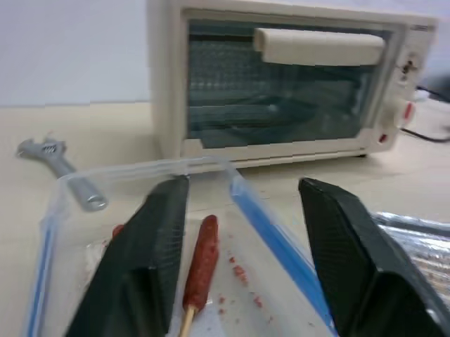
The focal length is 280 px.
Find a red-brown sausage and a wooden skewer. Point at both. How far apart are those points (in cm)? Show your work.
Red-brown sausage: pixel (202, 256), depth ≈ 19.1 cm
Wooden skewer: pixel (188, 322), depth ≈ 16.6 cm
Gap in the image plane ≈ 3.4 cm
Depth gap = 19.1 - 16.6 = 2.5 cm
Total distance = √(gap in the image plane² + depth gap²) = √(3.4² + 2.5²) = 4.2 cm
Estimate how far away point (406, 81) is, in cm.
33.0
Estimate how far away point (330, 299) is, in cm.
7.5
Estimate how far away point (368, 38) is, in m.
0.255
